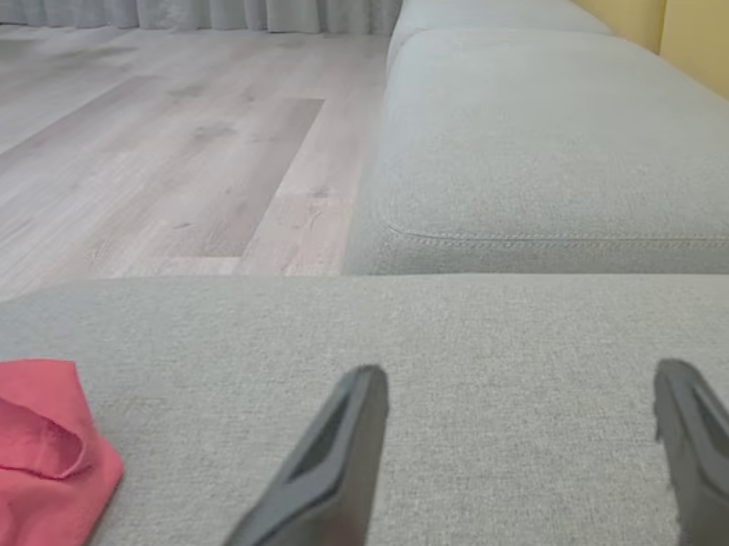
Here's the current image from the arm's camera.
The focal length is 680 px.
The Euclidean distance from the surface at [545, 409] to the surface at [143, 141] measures 1.92 metres.
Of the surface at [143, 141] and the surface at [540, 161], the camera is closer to the surface at [540, 161].
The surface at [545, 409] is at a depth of 0.30 metres.
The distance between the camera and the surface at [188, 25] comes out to 3.81 metres.
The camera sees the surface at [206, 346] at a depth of 0.39 metres.
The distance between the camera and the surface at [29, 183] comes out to 1.77 metres.
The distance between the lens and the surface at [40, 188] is 1.72 metres.
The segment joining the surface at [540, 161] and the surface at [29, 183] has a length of 1.44 metres.
